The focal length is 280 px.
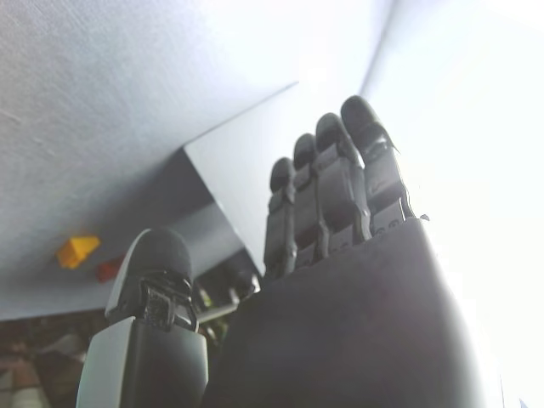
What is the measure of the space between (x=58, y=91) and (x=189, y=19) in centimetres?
9.1

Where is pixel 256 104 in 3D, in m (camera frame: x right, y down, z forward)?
(-0.036, -0.116, 0.288)

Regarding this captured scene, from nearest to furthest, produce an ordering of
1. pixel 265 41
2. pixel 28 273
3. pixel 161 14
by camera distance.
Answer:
1. pixel 161 14
2. pixel 265 41
3. pixel 28 273

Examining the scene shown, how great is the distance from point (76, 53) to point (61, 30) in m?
0.015

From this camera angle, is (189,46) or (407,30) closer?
(189,46)

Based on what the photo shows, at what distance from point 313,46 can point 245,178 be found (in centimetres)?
14.3

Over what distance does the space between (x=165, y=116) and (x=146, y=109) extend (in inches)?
0.74

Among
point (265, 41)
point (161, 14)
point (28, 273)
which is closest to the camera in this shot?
point (161, 14)

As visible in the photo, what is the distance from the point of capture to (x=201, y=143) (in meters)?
0.278

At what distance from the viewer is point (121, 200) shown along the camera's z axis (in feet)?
0.983

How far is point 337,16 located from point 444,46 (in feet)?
0.381

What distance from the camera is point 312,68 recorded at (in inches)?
11.63

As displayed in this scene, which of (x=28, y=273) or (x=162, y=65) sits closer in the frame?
(x=162, y=65)

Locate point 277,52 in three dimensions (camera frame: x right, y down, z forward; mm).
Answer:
(-12, -146, 247)

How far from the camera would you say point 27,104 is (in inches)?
6.36

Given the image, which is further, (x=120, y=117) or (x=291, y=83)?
(x=291, y=83)

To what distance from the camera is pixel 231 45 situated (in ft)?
0.695

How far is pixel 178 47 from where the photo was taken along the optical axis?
187 mm

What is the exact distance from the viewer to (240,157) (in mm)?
274

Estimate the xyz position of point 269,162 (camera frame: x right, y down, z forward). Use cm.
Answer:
(-2.2, -5.3, 27.3)

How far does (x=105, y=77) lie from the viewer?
177 millimetres

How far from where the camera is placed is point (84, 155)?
22.0 cm

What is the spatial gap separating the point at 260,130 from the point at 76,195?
0.181 m
